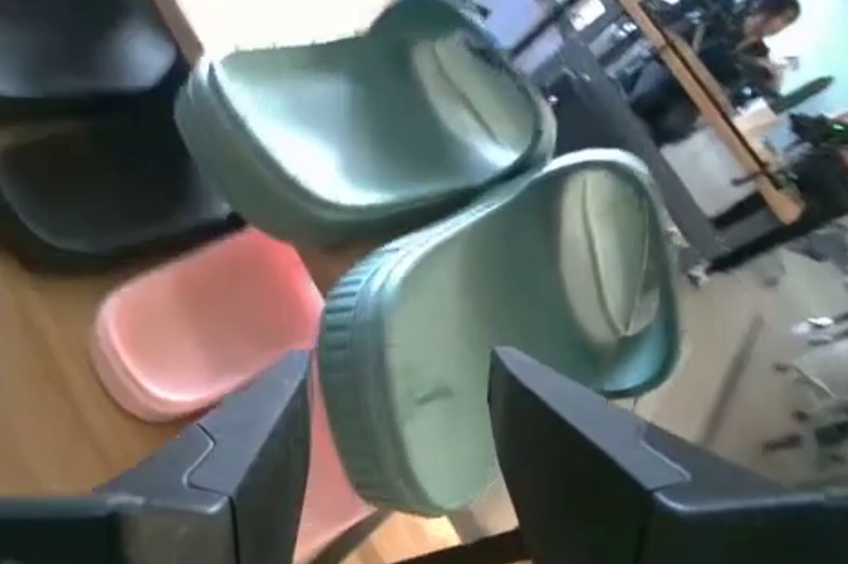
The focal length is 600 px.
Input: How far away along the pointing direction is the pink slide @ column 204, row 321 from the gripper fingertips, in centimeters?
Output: 20.7cm
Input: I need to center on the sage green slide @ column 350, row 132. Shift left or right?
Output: Left
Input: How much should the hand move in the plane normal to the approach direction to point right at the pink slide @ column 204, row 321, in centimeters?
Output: Left 9.5cm, then down 8.9cm
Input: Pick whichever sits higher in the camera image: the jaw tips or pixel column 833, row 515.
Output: The jaw tips
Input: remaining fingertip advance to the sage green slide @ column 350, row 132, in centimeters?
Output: 15.6cm
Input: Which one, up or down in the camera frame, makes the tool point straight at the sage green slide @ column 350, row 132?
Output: Up
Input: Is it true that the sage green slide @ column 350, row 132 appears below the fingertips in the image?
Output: No
